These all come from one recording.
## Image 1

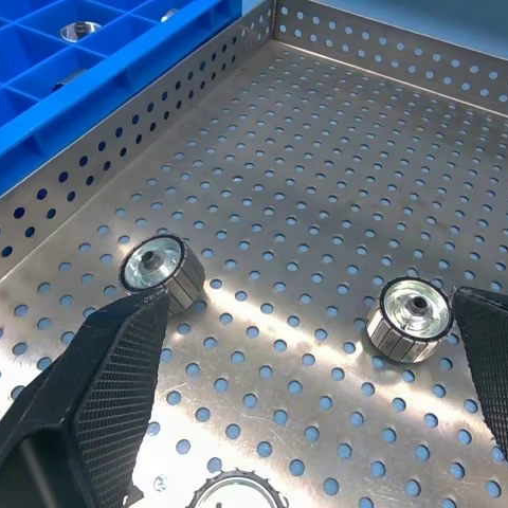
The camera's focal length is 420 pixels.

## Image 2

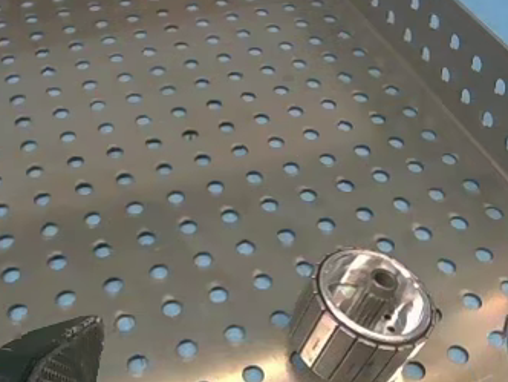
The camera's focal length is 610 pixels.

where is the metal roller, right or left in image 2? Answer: right
